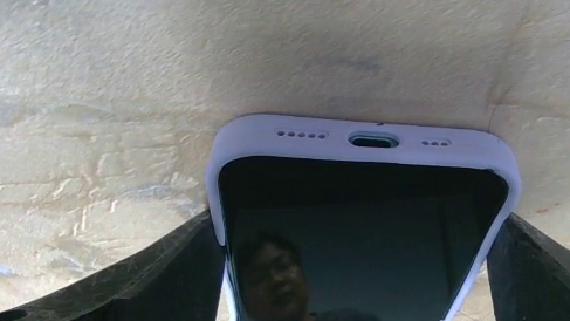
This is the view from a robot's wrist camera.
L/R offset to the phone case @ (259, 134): 2 cm left
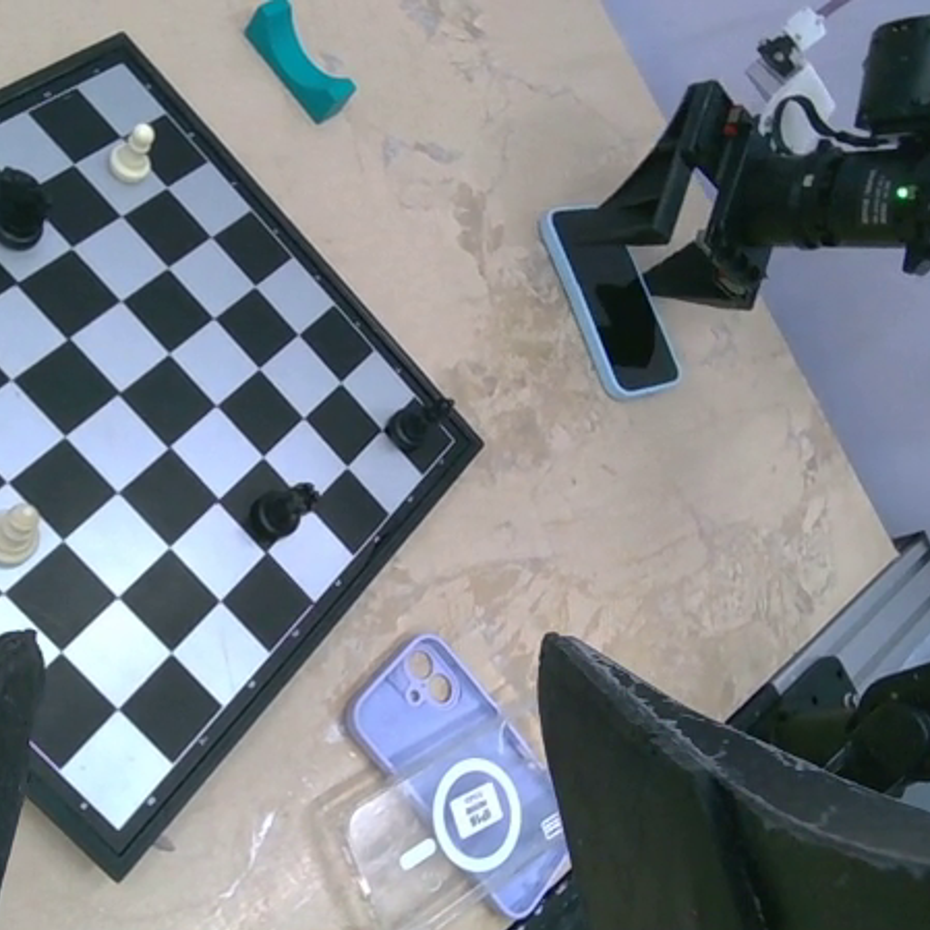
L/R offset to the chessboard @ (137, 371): 9 cm left
